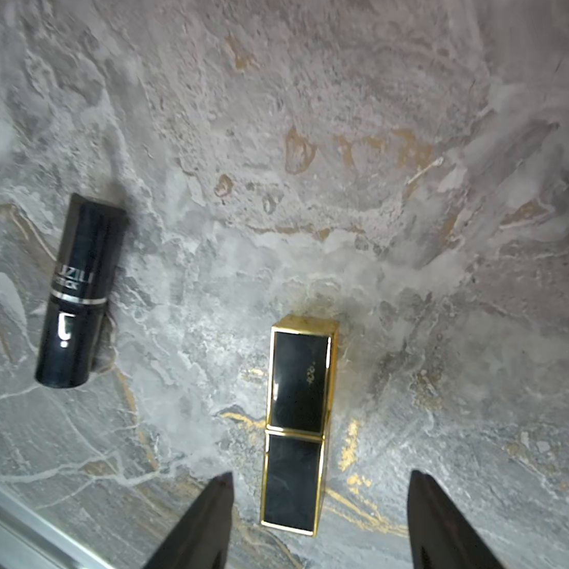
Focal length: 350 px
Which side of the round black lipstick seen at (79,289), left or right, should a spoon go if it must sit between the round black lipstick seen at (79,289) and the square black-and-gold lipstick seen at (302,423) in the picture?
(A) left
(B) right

B

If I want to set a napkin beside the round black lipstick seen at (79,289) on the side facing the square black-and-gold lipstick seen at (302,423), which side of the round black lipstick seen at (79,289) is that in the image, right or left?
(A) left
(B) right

B

